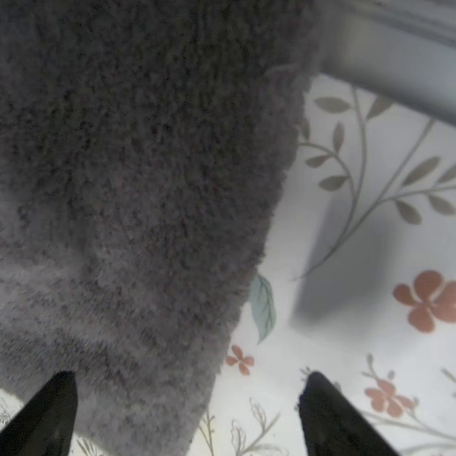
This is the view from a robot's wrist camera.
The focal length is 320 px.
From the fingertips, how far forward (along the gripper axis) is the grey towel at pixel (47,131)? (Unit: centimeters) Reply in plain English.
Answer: 3.5 cm.
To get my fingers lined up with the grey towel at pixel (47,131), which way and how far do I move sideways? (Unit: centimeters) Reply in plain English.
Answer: I'd say 4.2 cm to the left.
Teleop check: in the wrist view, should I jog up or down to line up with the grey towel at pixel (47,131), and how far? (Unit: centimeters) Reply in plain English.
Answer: 6.4 cm up in the wrist view.
